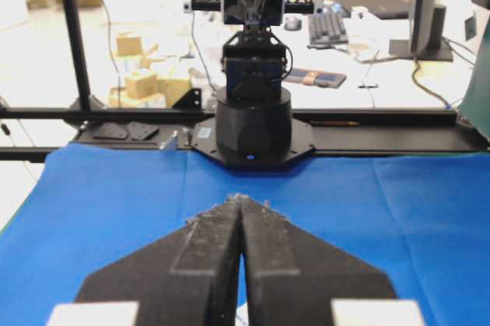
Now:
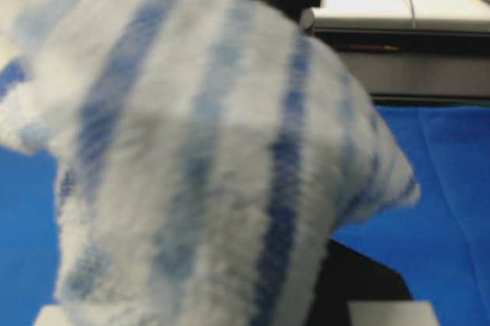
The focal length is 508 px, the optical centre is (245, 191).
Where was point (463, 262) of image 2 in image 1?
[402, 248]
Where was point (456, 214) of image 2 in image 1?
[398, 221]
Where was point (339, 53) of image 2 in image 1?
[314, 127]
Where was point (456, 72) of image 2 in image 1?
[403, 137]
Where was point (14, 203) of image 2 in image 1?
[75, 219]
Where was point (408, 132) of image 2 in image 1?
[365, 173]
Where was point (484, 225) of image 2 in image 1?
[419, 226]
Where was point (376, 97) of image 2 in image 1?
[341, 152]
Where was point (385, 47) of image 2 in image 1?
[349, 122]
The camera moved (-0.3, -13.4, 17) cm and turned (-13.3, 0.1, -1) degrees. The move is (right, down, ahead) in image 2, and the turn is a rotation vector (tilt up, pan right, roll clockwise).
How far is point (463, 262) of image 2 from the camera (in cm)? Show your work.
In image 1: (402, 248)
Lens distortion: small
With the camera's turn undone = (402, 248) rotated by (13.3, -0.1, 1) degrees = (401, 132)
Disparity in y = 132 - 262 = -130 px
Pixels from centre = 132 - 191 = -59 px
Depth = (focal length · move down - pixels from centre · move ahead) / disparity = (508 · (-13.4) - (-59) · 17) / (-130) = (-6807.2 - (-1003)) / (-130) = -5804.2 / (-130) = 44.6 cm
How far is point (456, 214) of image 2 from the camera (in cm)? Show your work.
In image 1: (398, 221)
Lens distortion: small
With the camera's turn undone = (398, 221) rotated by (13.3, -0.1, 1) degrees = (399, 105)
Disparity in y = 105 - 214 = -109 px
Pixels from centre = 105 - 191 = -86 px
Depth = (focal length · move down - pixels from centre · move ahead) / disparity = (508 · (-13.4) - (-86) · 17) / (-109) = (-6807.2 - (-1462)) / (-109) = -5345.2 / (-109) = 49.0 cm
